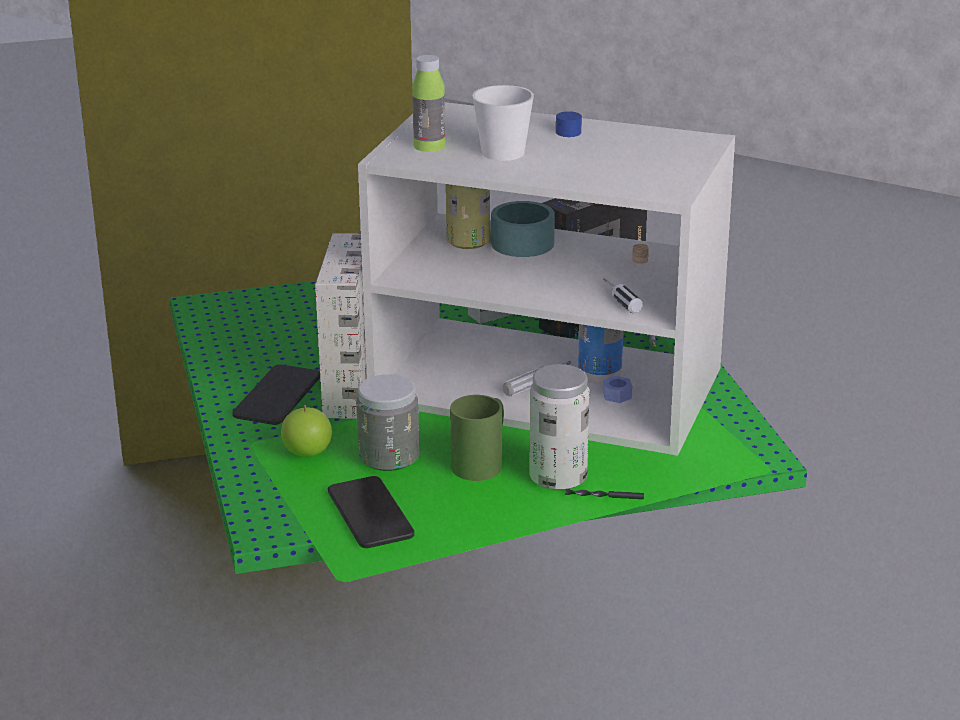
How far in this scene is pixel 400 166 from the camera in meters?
2.394

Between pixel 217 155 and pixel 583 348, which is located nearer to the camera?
pixel 583 348

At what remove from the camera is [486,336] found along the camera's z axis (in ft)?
8.953

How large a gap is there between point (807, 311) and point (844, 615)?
4.265 feet

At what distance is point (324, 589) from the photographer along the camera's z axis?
3509mm

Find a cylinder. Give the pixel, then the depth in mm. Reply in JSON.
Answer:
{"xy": [568, 124], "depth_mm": 2475}

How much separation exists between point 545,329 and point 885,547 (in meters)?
1.198

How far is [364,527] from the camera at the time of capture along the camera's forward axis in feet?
7.464

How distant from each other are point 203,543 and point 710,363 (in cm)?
145.0

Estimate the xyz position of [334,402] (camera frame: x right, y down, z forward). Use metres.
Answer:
(-0.205, 0.060, 2.523)

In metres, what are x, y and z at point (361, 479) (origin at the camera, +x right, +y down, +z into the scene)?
(-0.157, 0.158, 2.376)

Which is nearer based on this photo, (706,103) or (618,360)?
(618,360)

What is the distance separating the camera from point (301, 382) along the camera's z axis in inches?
102.86

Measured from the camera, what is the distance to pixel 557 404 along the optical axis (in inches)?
90.39

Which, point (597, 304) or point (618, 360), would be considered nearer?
point (597, 304)

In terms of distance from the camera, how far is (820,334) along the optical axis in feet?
14.596

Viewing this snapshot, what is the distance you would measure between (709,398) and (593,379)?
169mm

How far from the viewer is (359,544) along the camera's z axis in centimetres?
225.0
